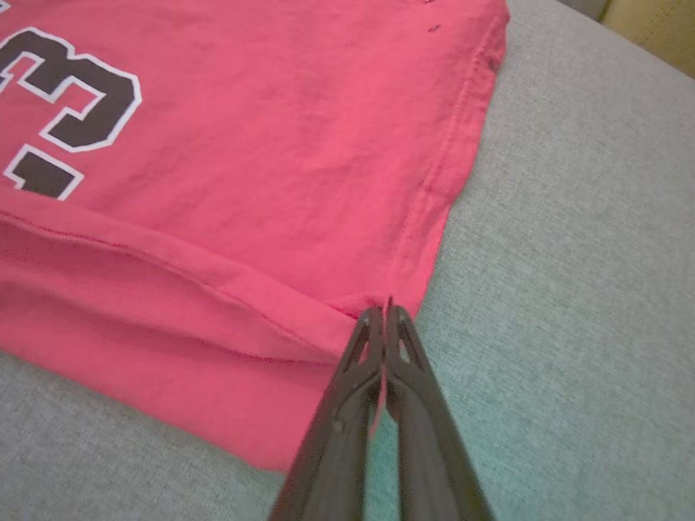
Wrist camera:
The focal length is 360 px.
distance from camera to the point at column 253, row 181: 15.0 centimetres
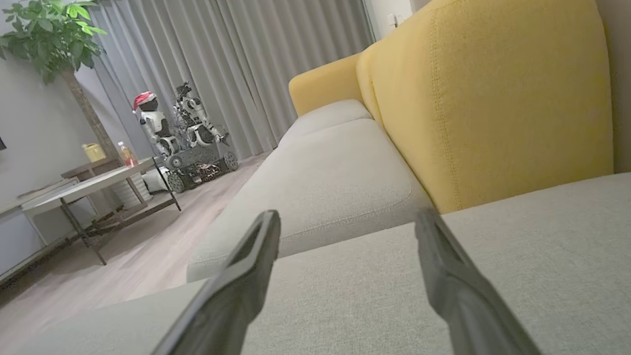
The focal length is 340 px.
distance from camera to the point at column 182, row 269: 156.8 centimetres
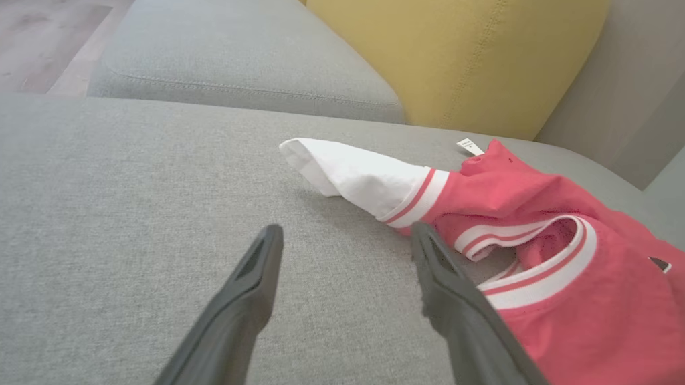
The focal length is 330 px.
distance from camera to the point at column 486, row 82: 61.5 centimetres
